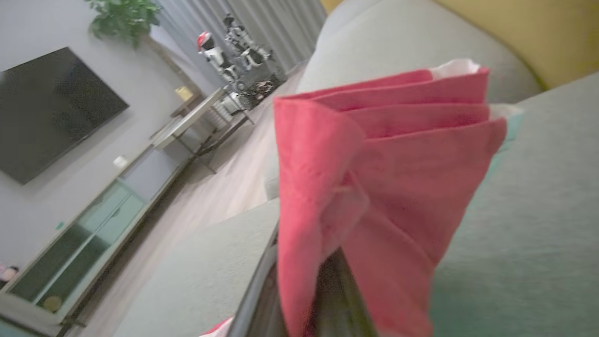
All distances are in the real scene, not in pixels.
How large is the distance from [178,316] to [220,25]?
388.4cm

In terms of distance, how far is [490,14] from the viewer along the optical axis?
0.496m

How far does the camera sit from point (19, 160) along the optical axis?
5.900 feet

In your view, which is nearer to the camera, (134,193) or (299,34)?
(134,193)

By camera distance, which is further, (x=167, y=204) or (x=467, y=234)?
(x=167, y=204)

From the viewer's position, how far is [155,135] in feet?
8.905

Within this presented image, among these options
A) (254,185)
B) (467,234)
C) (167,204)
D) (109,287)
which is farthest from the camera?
(167,204)

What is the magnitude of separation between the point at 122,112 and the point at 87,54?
0.654m

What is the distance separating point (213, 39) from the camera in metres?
3.459

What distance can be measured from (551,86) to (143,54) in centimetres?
379.6

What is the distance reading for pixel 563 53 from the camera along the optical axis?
339mm

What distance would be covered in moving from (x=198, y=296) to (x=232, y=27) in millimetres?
3557

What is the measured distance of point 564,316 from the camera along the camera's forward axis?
0.390 feet

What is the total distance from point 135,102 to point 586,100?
11.096 ft

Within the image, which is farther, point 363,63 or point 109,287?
point 109,287

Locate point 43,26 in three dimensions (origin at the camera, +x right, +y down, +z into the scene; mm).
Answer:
(-2375, -1325, 2321)

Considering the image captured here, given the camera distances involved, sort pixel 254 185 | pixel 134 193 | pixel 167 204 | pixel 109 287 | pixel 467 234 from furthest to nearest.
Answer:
1. pixel 167 204
2. pixel 134 193
3. pixel 109 287
4. pixel 254 185
5. pixel 467 234

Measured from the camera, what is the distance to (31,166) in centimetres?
184.2

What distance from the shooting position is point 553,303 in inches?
4.93

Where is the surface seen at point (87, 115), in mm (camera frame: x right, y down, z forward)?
(-1934, -482, 2316)

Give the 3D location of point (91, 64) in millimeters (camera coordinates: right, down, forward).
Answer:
(-2096, -1046, 2583)

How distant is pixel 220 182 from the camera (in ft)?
6.311

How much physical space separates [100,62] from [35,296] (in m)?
2.274
